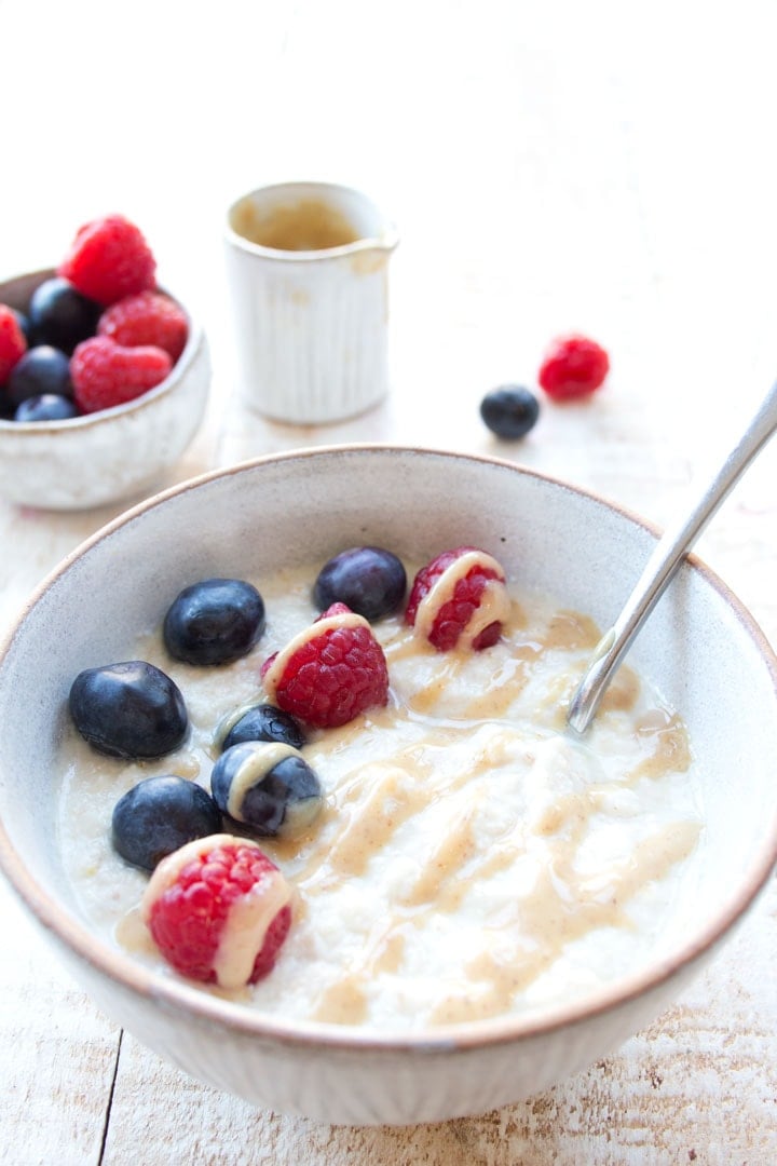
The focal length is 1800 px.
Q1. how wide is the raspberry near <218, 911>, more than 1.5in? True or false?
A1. False

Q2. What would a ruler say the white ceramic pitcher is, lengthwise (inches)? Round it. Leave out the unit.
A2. 2

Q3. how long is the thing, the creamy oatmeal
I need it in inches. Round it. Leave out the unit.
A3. 4

